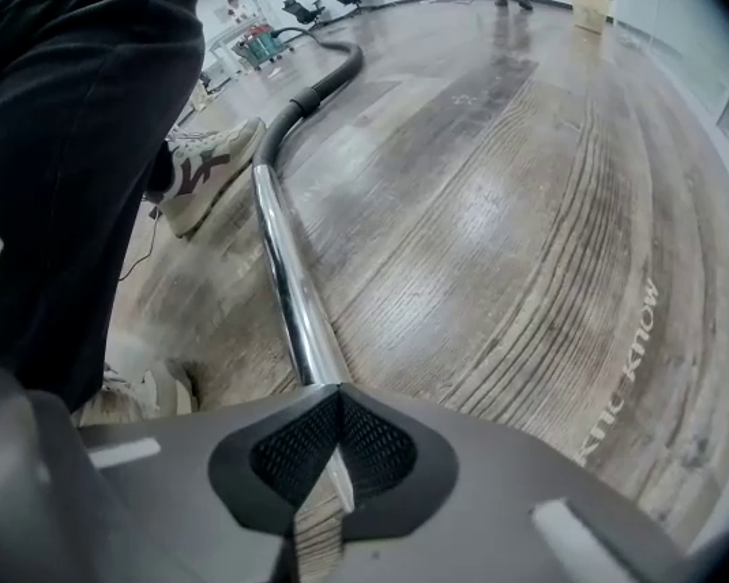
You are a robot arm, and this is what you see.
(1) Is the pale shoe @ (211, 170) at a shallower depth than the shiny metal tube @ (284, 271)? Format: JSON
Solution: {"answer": false}
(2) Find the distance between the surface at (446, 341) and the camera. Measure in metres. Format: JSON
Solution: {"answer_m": 0.140}
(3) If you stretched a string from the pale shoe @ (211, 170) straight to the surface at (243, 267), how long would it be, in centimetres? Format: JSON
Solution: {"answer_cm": 22.4}
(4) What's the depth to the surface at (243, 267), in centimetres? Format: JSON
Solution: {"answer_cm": 22.8}
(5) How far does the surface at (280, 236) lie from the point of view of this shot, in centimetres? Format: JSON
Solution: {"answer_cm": 18.9}
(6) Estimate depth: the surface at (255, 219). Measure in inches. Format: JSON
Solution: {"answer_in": 10.0}
